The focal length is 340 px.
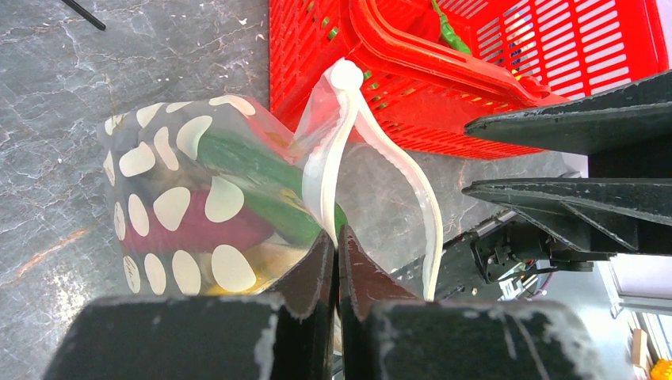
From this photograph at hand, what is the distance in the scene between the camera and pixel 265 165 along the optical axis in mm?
177

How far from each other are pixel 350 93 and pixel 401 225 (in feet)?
1.056

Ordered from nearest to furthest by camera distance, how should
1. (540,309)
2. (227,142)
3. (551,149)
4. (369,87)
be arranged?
(540,309) < (551,149) < (227,142) < (369,87)

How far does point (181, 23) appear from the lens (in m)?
0.360

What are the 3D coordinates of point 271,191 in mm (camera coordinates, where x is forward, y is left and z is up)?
(173, 35, 0)

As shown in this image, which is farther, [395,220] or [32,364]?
[395,220]

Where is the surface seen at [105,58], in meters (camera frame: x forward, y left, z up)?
(0.319, 0.222, 0.125)

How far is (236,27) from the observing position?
0.391 meters

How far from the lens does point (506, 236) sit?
0.546 metres

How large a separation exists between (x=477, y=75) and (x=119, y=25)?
33.6cm

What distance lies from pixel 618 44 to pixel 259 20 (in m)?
0.451

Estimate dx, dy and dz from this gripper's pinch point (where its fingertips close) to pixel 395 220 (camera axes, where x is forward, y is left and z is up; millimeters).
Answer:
(312, -74, -21)

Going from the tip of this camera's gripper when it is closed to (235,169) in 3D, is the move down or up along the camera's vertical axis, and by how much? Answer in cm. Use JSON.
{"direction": "up", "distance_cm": 3.0}

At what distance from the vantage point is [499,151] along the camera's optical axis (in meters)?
0.480

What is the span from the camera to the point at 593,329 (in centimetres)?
65.6

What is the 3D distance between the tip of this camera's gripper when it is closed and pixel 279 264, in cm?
3.6

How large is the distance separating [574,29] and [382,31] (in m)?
0.455

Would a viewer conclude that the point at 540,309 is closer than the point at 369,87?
Yes

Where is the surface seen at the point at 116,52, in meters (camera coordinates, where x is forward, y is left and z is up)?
(0.325, 0.216, 0.133)

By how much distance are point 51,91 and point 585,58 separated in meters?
0.614

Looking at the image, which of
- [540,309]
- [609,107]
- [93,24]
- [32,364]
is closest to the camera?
[540,309]

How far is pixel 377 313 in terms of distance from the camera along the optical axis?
0.034m

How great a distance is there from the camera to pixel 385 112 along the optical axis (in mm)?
308

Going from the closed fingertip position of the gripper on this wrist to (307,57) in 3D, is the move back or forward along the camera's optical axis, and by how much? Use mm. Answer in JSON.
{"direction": "forward", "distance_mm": 118}

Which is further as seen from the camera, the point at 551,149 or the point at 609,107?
the point at 551,149

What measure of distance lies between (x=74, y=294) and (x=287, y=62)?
27.2 cm

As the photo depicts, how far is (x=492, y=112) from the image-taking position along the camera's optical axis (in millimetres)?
309
